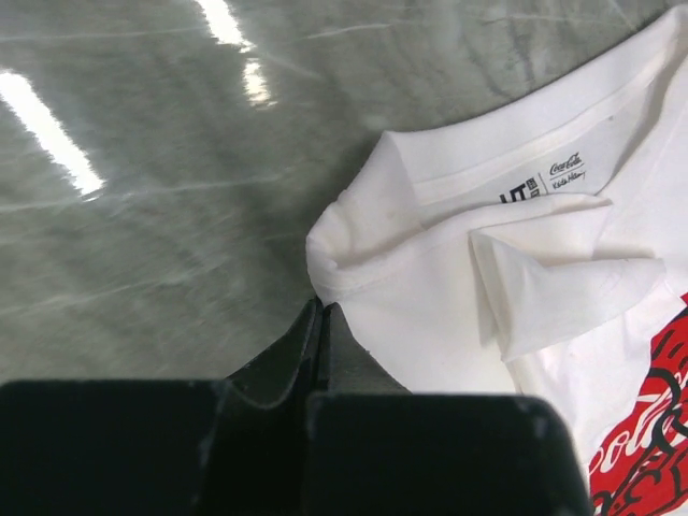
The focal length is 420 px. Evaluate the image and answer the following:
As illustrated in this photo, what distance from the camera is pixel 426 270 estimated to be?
0.596 feet

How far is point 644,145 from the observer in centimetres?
20.4

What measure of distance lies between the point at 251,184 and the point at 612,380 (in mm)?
230

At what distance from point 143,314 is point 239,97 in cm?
9.3

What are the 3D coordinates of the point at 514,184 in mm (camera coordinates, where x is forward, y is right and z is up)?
(192, 79, 35)

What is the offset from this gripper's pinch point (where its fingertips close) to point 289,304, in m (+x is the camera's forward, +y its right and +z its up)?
(0.038, -0.017, -0.002)

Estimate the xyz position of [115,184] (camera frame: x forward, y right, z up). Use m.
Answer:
(0.148, -0.081, 0.027)

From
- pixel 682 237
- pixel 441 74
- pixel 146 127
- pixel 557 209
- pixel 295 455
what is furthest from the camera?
pixel 682 237

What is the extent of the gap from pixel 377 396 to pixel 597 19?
0.214 metres

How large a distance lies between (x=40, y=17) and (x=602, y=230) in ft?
0.788

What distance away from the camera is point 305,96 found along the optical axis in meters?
0.156

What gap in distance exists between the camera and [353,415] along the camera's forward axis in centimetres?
3.2

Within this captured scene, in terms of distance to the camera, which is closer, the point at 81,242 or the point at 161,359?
the point at 81,242

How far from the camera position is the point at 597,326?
0.208 m

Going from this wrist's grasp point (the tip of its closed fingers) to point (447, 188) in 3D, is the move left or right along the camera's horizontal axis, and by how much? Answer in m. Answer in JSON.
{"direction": "right", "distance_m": 0.052}

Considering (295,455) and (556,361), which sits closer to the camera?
(295,455)

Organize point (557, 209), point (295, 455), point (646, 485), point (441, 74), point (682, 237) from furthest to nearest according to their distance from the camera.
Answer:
point (646, 485)
point (682, 237)
point (557, 209)
point (441, 74)
point (295, 455)

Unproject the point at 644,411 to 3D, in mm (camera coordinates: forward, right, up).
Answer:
(304, 221, -110)

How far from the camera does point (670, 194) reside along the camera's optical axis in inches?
8.35

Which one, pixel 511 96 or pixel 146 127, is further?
pixel 511 96

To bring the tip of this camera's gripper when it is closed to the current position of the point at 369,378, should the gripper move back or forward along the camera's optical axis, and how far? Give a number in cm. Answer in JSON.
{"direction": "back", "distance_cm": 6.8}

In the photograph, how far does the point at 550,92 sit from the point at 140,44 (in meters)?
0.164

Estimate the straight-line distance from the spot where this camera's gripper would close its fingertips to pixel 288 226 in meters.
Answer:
0.043

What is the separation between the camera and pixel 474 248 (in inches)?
7.31

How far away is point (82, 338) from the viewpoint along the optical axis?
165 mm

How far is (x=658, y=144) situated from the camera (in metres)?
0.204

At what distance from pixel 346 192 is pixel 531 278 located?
9.5 cm
